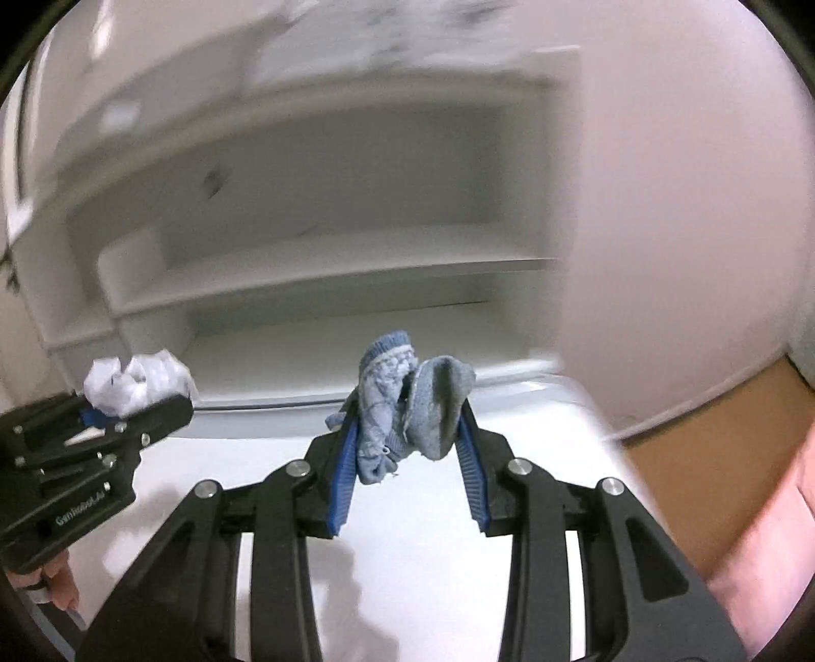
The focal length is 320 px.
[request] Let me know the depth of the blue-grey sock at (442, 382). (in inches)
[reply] Approximately 4.3 in.
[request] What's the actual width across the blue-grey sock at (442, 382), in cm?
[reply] Approximately 1.9 cm.
